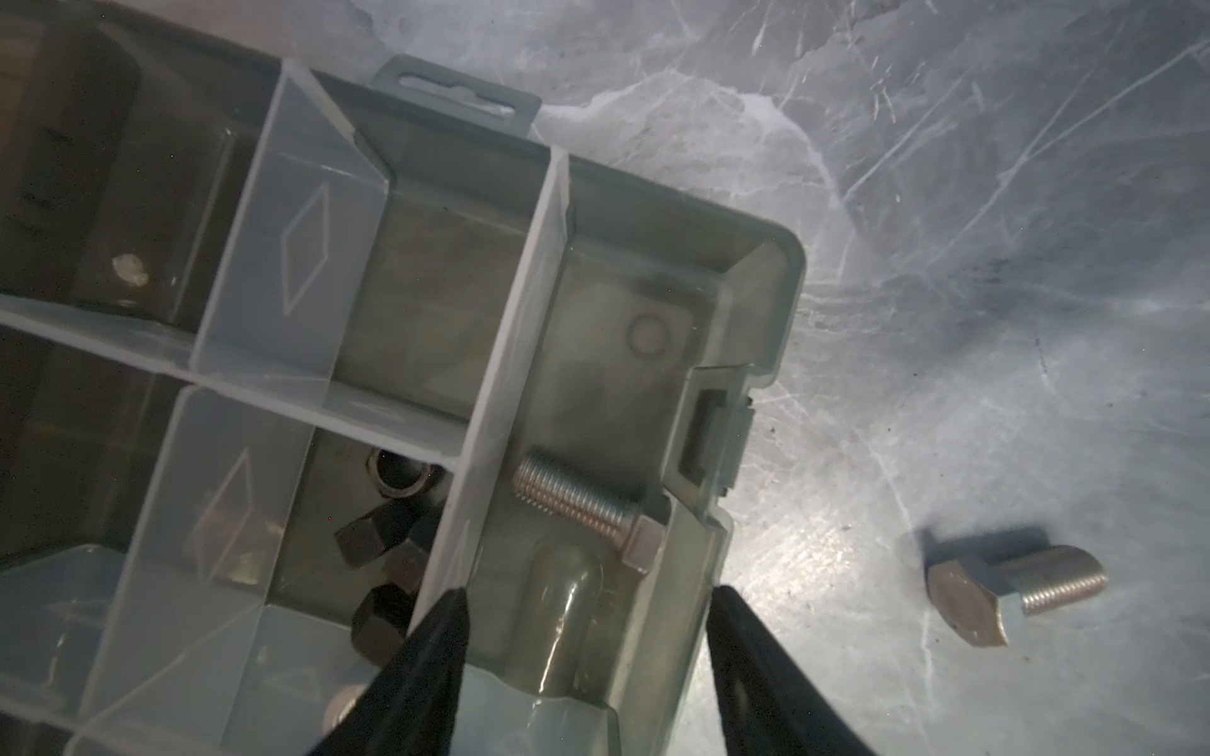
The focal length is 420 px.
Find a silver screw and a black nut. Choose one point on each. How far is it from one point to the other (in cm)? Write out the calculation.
Silver screw: pixel (985, 600), depth ≈ 13.2 cm
Black nut: pixel (405, 562), depth ≈ 12.5 cm
Gap in the image plane ≈ 17.9 cm
Depth gap = 13.2 − 12.5 = 0.7 cm
Total distance = √(gap in the image plane² + depth gap²) = √(17.9² + 0.7²) = 17.9 cm
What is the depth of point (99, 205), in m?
0.124
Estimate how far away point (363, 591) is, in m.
0.145
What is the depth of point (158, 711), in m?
0.096
